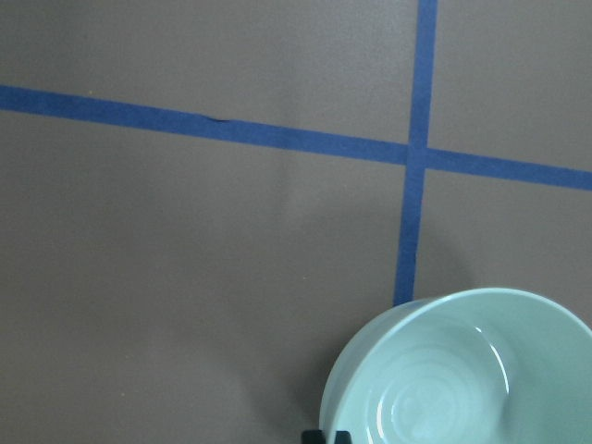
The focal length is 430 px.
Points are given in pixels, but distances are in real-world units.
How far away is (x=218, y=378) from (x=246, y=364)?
13 mm

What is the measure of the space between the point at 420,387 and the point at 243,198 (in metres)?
0.122

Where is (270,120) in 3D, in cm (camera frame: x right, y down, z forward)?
(-1.1, -4.6, 19.2)

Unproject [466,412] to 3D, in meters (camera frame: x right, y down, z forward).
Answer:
(0.083, 0.092, 0.209)

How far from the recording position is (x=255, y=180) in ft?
0.625

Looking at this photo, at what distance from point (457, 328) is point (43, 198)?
193mm

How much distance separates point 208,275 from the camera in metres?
0.188

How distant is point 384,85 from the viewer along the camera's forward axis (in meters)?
0.201

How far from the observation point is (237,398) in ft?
0.622

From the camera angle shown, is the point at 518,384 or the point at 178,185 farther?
the point at 518,384

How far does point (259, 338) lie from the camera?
0.192 meters

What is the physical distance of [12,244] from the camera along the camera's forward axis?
0.173 m

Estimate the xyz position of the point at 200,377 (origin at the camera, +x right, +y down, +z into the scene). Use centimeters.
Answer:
(-4.2, 6.8, 18.8)

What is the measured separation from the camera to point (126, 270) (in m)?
0.185

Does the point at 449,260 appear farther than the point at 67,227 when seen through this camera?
Yes

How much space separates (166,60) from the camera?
18.5cm

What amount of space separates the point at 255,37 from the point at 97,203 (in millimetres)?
100

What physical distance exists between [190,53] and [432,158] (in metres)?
0.121

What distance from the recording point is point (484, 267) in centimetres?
21.1

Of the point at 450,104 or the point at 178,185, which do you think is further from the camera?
the point at 450,104

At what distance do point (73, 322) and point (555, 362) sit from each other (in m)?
0.211
